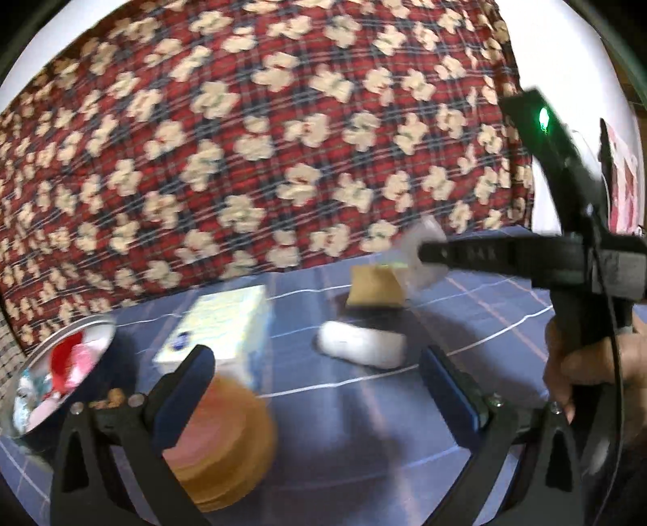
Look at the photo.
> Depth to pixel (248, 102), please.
Roughly 0.313 m
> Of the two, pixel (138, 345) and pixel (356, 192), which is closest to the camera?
Pixel (138, 345)
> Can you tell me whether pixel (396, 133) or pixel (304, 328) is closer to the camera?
Pixel (304, 328)
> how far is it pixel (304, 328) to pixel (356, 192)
Roughly 0.269 m
